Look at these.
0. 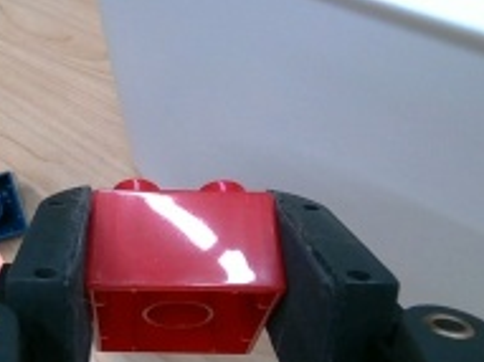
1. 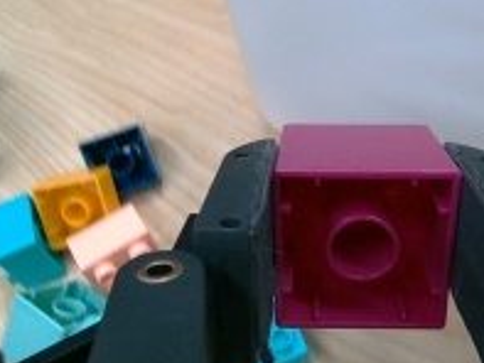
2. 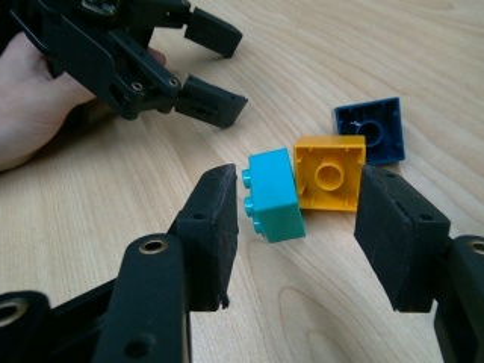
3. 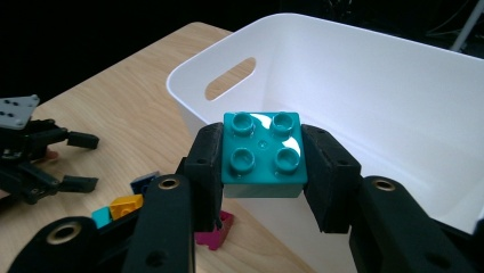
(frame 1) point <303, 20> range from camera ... 19 cm
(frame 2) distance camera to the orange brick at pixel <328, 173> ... 15 cm
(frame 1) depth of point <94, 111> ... 34 cm
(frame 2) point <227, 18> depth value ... 31 cm
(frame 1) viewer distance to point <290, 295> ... 10 cm
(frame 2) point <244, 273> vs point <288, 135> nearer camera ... Point <244, 273>
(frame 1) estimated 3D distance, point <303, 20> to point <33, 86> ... 24 cm
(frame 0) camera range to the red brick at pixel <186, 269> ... 10 cm
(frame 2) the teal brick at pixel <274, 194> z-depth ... 14 cm
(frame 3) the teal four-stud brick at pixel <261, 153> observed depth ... 10 cm
